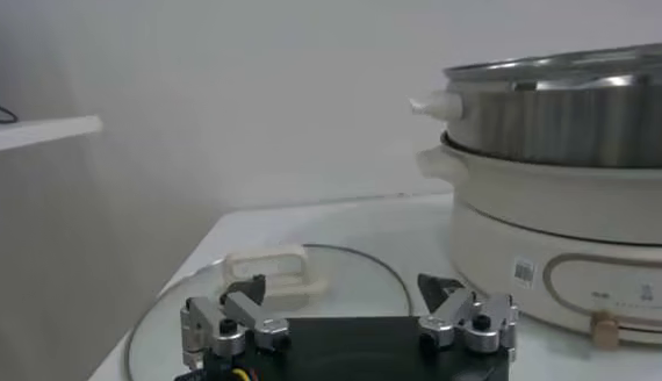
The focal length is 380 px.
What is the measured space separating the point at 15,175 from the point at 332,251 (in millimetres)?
655

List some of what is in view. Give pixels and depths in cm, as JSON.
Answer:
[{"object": "steamer", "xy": [581, 196], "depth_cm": 28.4}]

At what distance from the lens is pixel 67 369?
0.87 metres

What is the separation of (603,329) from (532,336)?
0.05 meters

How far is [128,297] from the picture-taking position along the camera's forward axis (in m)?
0.80

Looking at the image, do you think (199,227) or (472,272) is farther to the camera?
(199,227)

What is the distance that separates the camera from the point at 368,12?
61.5cm

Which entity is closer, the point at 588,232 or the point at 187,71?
the point at 588,232

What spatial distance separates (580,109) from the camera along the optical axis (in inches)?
10.48

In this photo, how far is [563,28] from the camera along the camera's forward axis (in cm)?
61.1

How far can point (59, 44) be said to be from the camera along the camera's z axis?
25.46 inches

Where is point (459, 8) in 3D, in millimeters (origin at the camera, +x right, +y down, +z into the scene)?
(204, -288, 608)

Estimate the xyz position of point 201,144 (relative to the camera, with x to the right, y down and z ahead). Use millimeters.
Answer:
(-237, -84, 692)

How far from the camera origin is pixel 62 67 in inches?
25.89

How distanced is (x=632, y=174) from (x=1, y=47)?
0.91 metres

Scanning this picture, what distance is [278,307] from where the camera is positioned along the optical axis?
15.52 inches

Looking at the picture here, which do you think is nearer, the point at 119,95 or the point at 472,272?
the point at 472,272

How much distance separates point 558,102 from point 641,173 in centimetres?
7.0
